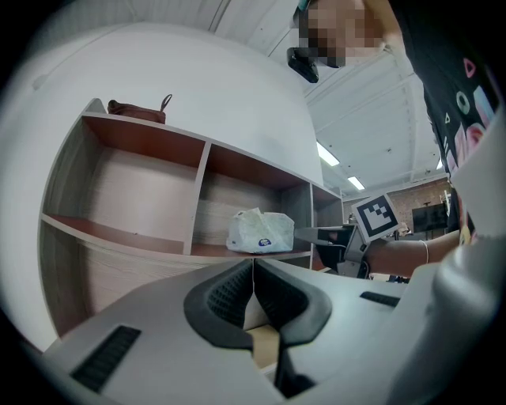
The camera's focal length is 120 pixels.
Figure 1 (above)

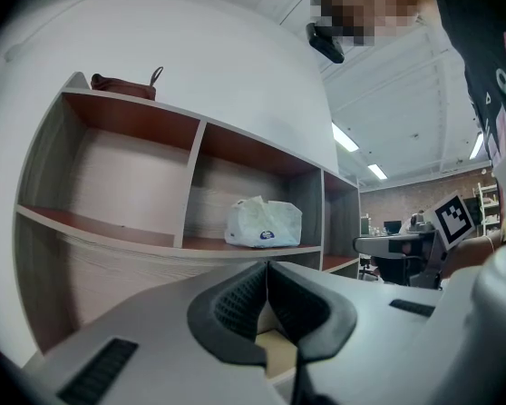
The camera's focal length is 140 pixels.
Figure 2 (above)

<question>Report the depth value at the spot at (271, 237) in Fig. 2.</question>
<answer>10.4 inches</answer>
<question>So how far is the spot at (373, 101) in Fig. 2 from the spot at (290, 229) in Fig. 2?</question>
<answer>101.5 inches</answer>
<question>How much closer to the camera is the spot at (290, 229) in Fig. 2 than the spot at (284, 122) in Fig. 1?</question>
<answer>12.6 inches</answer>
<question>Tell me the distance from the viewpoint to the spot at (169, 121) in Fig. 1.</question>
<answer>11.7 inches</answer>
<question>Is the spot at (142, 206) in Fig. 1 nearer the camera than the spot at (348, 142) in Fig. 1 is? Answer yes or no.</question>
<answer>yes</answer>
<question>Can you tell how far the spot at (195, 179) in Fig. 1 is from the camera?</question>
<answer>12.6 inches</answer>
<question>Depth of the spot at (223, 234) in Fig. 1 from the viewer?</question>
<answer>13.2 inches</answer>
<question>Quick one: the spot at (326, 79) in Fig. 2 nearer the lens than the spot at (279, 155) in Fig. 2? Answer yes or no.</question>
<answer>no</answer>
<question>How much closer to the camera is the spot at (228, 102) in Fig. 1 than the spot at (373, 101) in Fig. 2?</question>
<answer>34.8 inches</answer>
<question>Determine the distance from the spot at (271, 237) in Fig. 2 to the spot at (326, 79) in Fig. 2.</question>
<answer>86.9 inches</answer>
